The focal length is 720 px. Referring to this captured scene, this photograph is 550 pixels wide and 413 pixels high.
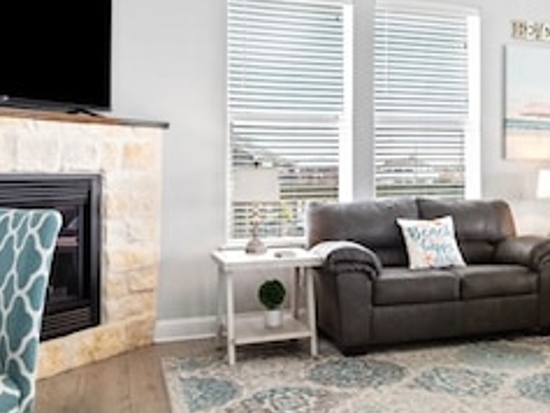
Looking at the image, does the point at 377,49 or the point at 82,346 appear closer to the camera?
the point at 82,346

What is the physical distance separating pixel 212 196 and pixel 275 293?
3.07ft

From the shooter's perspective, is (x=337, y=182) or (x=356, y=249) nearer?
(x=356, y=249)

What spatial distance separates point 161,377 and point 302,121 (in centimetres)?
205

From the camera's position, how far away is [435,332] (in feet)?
14.6

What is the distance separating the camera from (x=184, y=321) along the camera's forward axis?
16.7 ft

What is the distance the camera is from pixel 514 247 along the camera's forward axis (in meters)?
4.88

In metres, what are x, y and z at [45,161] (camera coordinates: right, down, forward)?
(-1.23, -0.27, 4.28)

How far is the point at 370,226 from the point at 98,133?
183cm

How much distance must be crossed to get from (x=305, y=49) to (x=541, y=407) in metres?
3.05

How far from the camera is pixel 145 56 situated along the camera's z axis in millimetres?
4939

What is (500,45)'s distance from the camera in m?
5.53

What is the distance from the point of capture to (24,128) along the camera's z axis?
4.17 metres

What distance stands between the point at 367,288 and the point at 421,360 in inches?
20.7

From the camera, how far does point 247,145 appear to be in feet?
17.1

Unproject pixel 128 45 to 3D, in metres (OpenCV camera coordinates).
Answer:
(-0.93, -1.07, 4.91)

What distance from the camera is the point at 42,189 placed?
4.33m

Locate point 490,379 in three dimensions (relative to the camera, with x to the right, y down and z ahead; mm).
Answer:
(1164, 927, 3777)

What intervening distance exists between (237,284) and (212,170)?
813 mm

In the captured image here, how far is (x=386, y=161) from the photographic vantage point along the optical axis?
5413 millimetres
